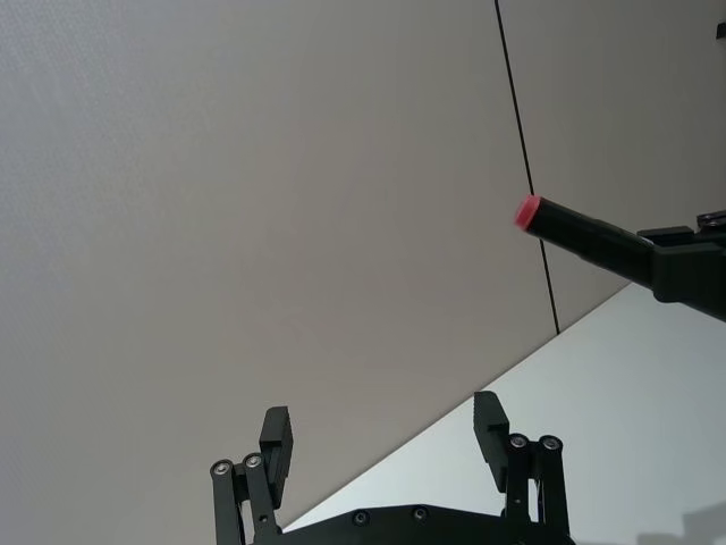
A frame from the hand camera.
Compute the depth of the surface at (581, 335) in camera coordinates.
Relative to the camera, the surface at (581, 335) sits at a depth of 0.483 m.
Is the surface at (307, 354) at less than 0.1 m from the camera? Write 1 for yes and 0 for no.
0
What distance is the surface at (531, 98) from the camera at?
The scene depth at the surface at (531, 98) is 0.439 m.
